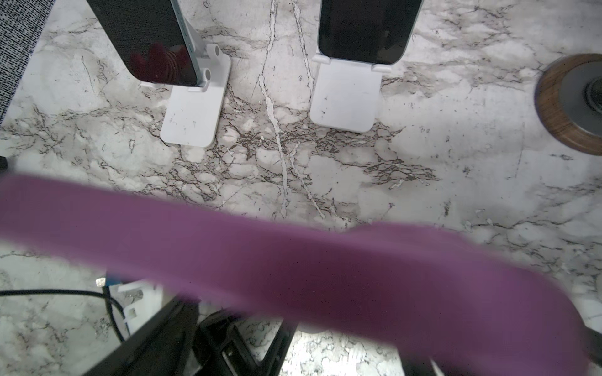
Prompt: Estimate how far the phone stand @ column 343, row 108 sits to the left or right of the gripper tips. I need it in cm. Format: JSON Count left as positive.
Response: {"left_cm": -5.2}

